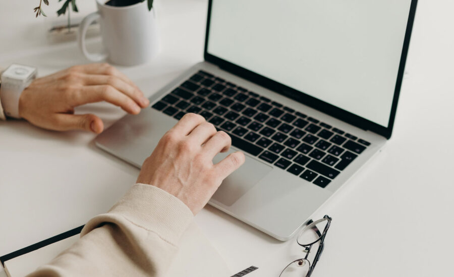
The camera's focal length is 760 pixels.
- Distance, the laptop keyboard at <267, 128> to the black keyboard key at <323, 169>, in centimeters? Leave out the unit.
= 9.8
- What is the distance between the camera and the trackpad, in centimeters? Leave out the unit.
= 86.2
